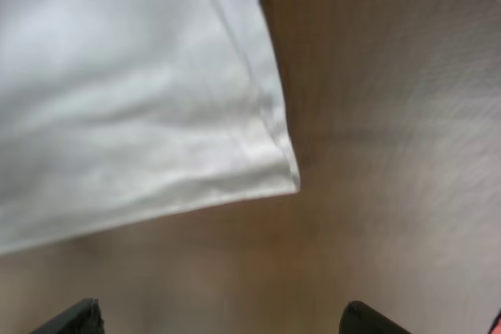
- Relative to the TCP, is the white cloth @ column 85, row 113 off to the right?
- no
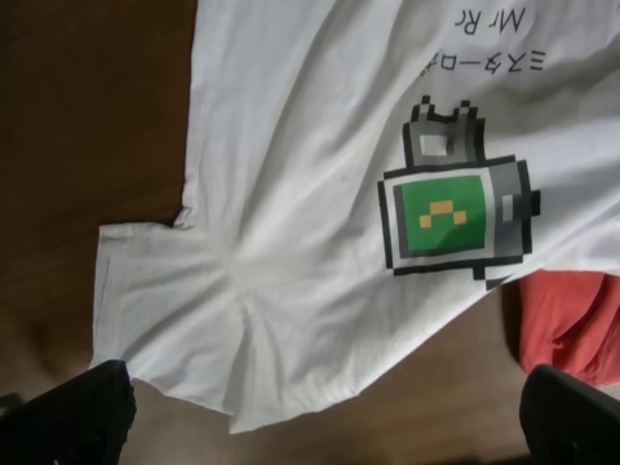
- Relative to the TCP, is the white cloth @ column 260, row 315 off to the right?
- no
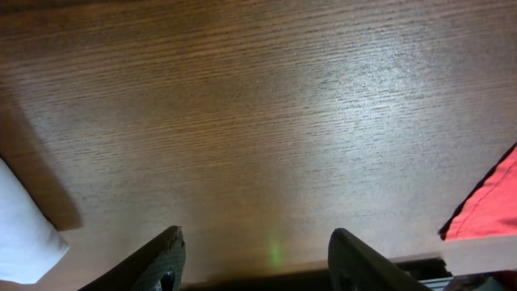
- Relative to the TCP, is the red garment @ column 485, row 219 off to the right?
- yes
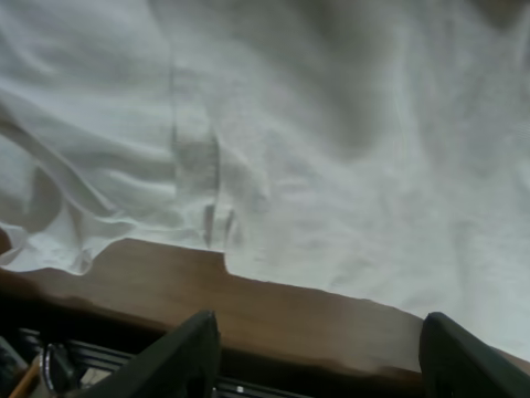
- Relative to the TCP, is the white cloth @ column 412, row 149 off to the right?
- yes
